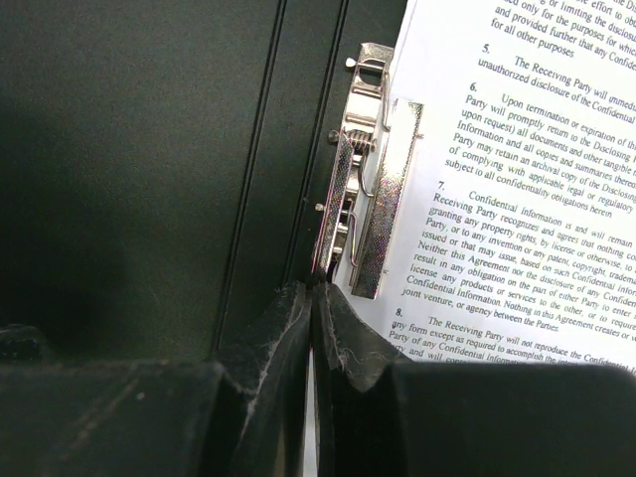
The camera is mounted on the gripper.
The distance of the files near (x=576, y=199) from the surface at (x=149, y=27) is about 15.2 cm.
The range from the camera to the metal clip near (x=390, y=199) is 14.0 cm.
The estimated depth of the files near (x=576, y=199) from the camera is 14.7 cm.
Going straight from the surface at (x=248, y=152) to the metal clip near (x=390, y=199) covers 4.9 cm.
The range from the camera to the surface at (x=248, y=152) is 14.5 cm.
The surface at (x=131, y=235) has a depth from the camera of 14.6 cm.
